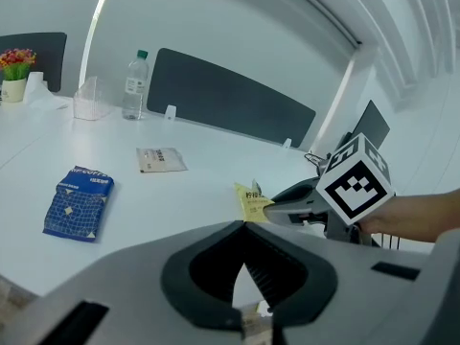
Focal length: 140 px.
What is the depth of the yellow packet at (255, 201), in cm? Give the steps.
Physical span ≈ 4.9 cm
Opposite edges: (241, 205), (267, 198)
Apparent span = sqrt((267 - 241)^2 + (205 - 198)^2) = 27 px
Depth = focal length * physical span / apparent span = 140 * 4.9 / 27 = 25.4 cm
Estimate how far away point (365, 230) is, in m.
0.153
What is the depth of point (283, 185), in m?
0.398
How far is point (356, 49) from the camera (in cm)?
91.3
